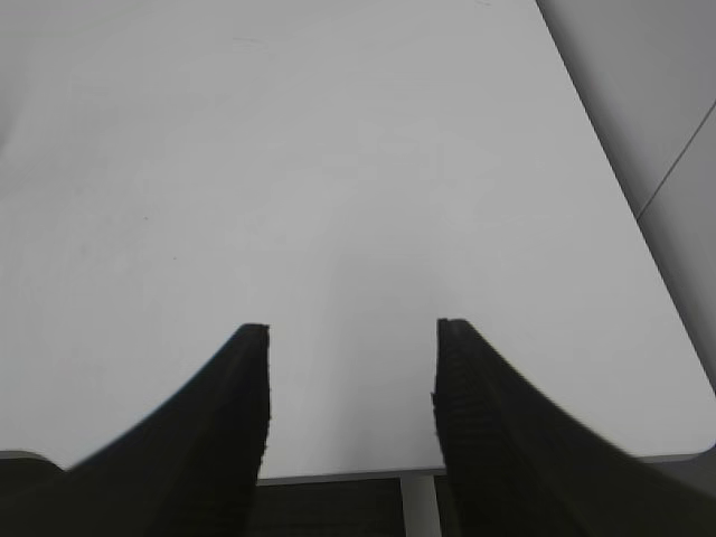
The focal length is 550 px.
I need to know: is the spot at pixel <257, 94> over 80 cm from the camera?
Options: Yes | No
No
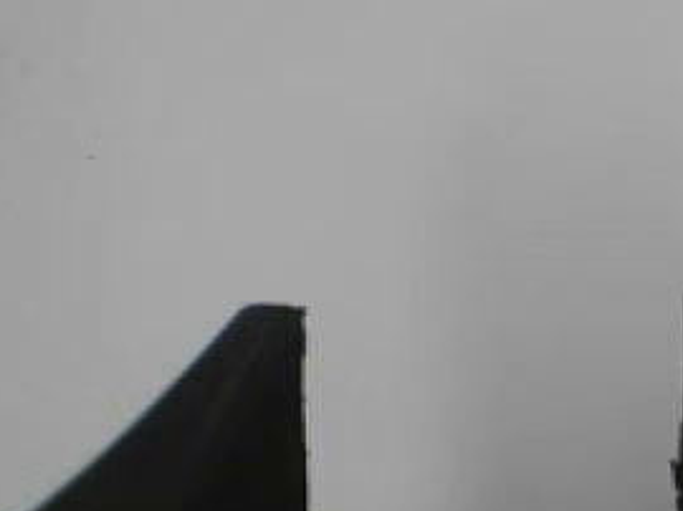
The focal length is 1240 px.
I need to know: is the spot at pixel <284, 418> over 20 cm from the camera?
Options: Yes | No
No
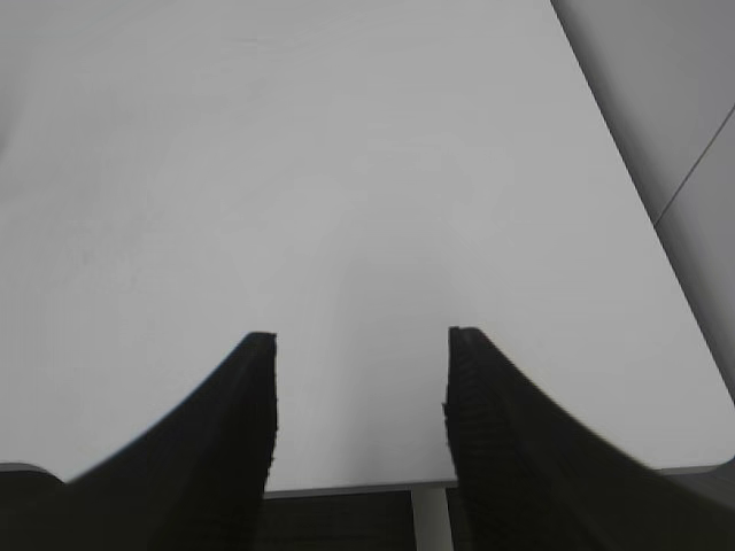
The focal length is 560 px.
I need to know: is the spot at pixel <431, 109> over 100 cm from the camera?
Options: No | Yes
No
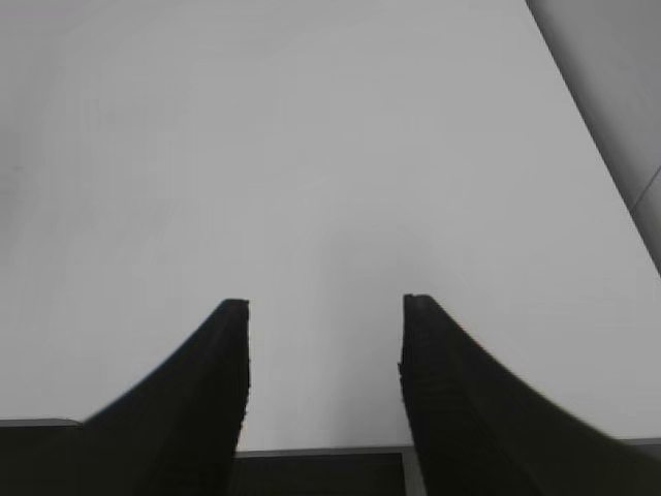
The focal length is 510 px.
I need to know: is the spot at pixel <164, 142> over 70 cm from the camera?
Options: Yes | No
No
